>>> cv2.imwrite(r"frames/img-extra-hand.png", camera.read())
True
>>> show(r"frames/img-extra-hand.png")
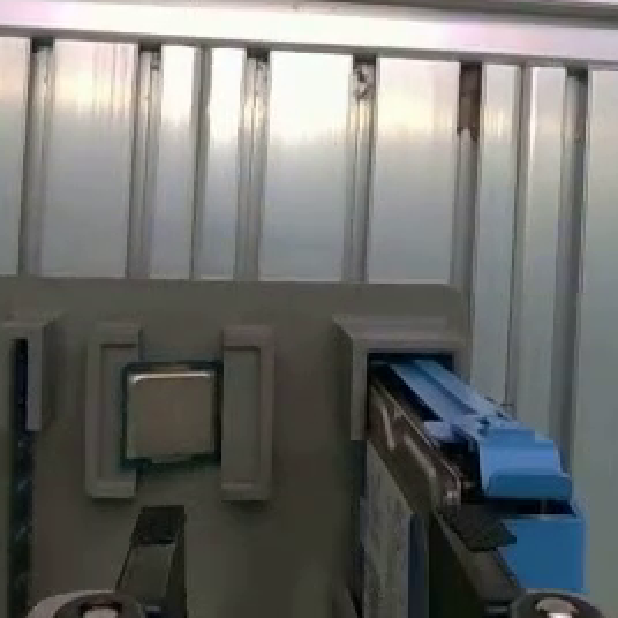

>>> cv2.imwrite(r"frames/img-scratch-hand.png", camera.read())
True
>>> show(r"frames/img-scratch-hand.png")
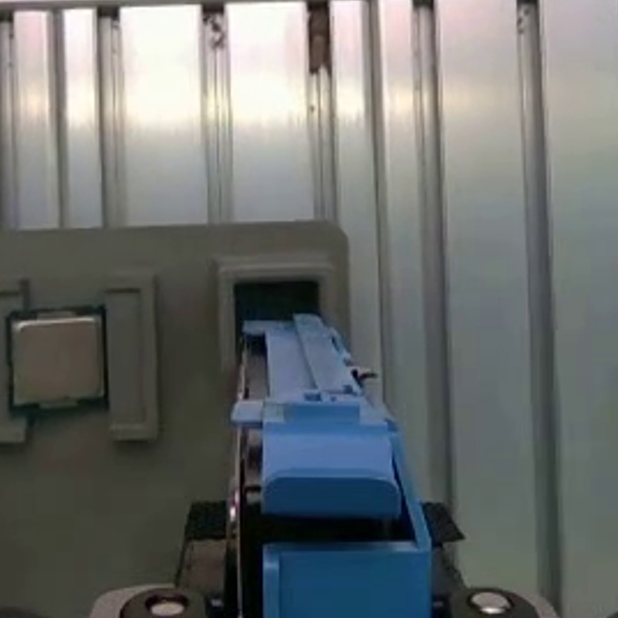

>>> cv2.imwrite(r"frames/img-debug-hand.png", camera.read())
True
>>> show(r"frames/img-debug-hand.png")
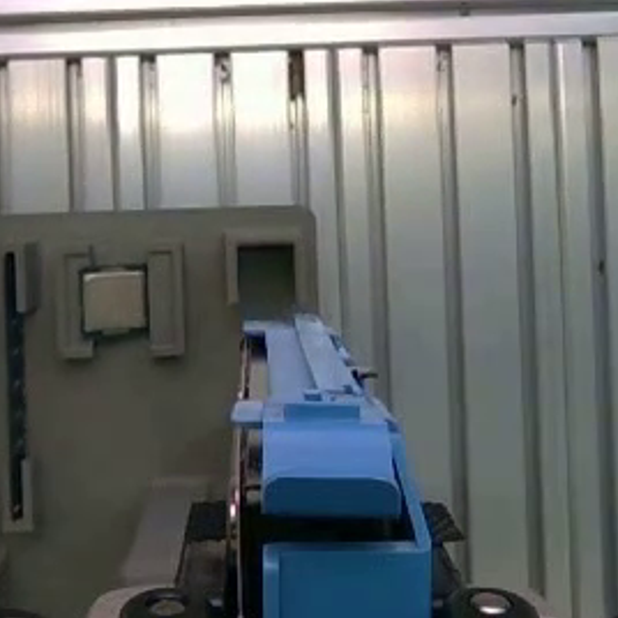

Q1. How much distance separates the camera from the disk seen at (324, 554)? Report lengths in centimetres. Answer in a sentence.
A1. As far as I can tell, the disk seen at (324, 554) is 11.8 cm from the camera.

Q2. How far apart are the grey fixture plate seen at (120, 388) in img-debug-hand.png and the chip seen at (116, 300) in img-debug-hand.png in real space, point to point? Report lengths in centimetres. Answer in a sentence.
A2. The straight-line distance between the grey fixture plate seen at (120, 388) in img-debug-hand.png and the chip seen at (116, 300) in img-debug-hand.png is 4.7 cm.

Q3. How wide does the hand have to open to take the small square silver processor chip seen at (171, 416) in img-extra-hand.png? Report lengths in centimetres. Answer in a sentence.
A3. A grasp on the small square silver processor chip seen at (171, 416) in img-extra-hand.png requires a jaw opening of about 3.2 cm.

